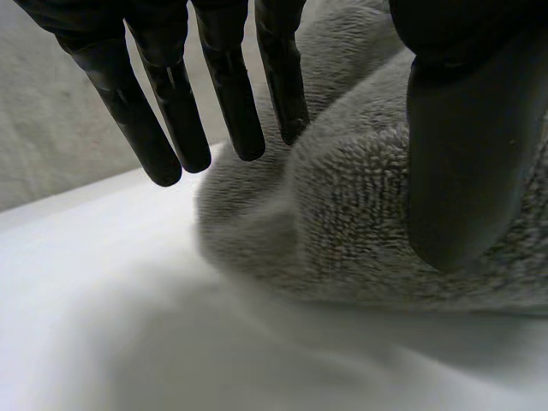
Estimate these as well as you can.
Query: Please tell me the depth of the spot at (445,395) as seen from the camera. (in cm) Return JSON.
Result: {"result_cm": 15.5}
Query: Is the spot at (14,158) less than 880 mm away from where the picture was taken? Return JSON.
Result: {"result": true}
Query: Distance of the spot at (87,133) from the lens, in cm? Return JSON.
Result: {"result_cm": 58.5}
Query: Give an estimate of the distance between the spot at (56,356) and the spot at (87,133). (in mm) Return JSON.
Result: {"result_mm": 470}
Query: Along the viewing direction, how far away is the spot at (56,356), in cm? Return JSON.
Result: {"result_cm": 21.8}
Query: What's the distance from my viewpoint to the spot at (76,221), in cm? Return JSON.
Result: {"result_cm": 41.9}
